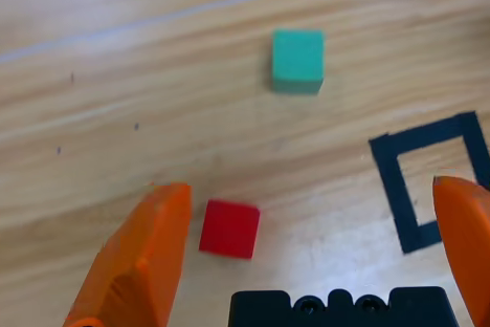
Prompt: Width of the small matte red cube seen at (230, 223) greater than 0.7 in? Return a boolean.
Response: True

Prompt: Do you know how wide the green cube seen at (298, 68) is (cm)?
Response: 3.9 cm.

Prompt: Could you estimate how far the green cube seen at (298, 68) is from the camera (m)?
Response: 0.321 m.

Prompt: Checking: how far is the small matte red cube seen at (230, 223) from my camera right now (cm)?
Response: 30.7 cm.

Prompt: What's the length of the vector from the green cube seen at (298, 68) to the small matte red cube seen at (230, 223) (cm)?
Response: 13.0 cm.

